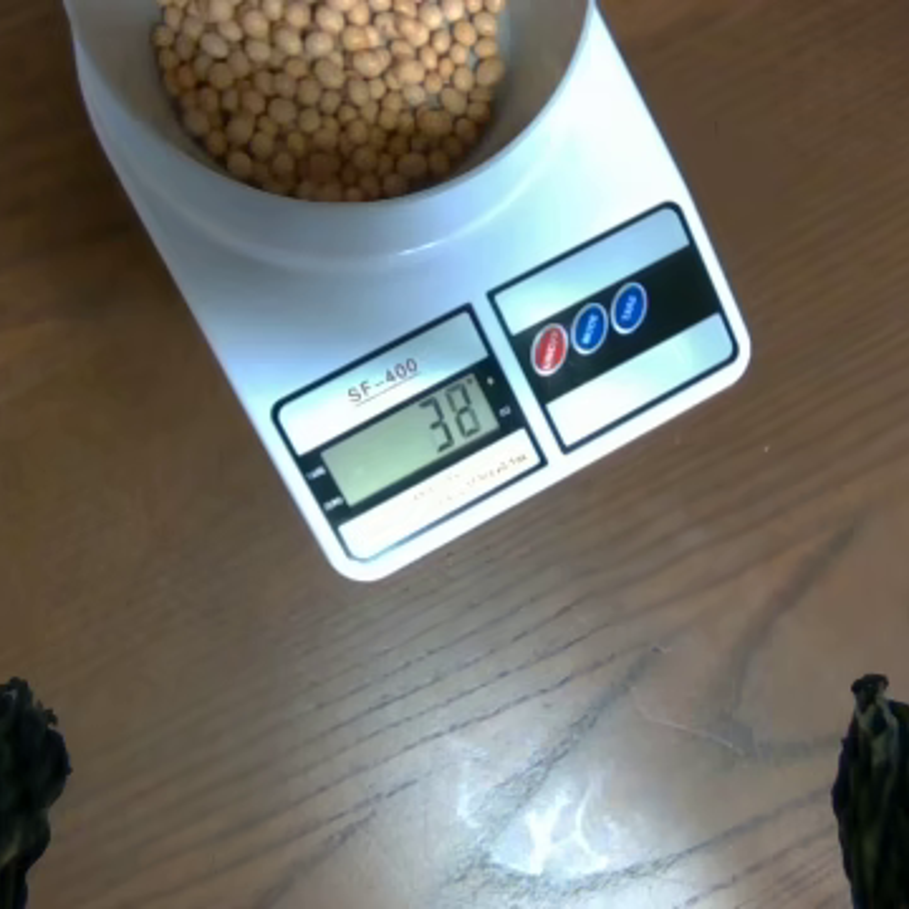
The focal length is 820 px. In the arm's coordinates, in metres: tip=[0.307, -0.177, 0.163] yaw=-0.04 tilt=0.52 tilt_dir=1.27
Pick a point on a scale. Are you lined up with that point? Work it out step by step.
Scale: pixel (468, 329)
Where the gripper would land: (375, 581)
Offset right in the image ≈ 0.025 m
Offset up in the image ≈ 0.078 m
Image right, in the arm's axes = (cos(yaw), sin(yaw)) = (cos(-0.04), sin(-0.04)) = (0.999, -0.040)
Image up, in the arm's axes = (-sin(yaw), cos(yaw)) = (0.040, 0.999)
Move = offset right · image right + offset up · image up = 0.025 · (0.999, -0.040) + 0.078 · (0.040, 0.999) = (0.028, 0.077) m
Goal = tip + move = (0.307, -0.177) + (0.028, 0.077) = (0.335, -0.100) m
Length of the move = √(0.028² + 0.077²) = 0.082 m
Lined up (within 0.02 m)? 0.082 ≥ 0.02, so no
